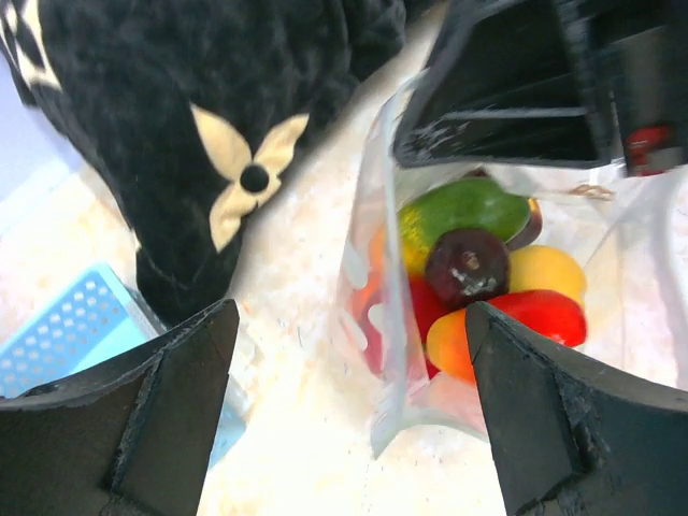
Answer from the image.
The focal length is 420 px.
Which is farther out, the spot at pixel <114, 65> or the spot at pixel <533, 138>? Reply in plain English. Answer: In terms of distance to the camera, between the spot at pixel <114, 65> and the spot at pixel <533, 138> the larger belongs to the spot at pixel <114, 65>.
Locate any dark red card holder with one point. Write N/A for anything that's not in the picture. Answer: N/A
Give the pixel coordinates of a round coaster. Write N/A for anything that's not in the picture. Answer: N/A
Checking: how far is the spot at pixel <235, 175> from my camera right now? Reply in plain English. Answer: The distance between the lens and the spot at pixel <235, 175> is 0.402 metres.
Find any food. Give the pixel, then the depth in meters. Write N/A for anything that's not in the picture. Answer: <473, 263>, 0.230 metres
